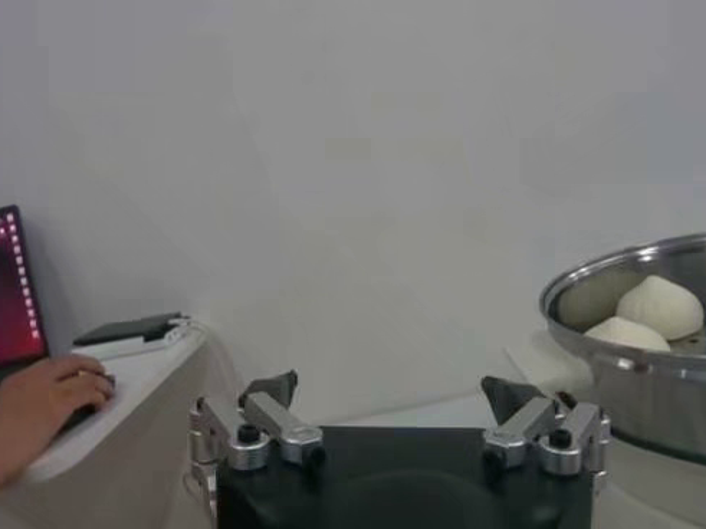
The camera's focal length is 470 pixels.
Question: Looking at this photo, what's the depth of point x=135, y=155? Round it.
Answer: 72 cm

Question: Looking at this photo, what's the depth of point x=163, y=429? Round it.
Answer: 79 cm

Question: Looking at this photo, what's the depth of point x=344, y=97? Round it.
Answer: 66 cm

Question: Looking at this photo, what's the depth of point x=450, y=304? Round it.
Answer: 70 cm

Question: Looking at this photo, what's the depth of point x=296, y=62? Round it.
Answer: 66 cm

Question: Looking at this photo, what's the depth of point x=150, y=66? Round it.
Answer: 69 cm

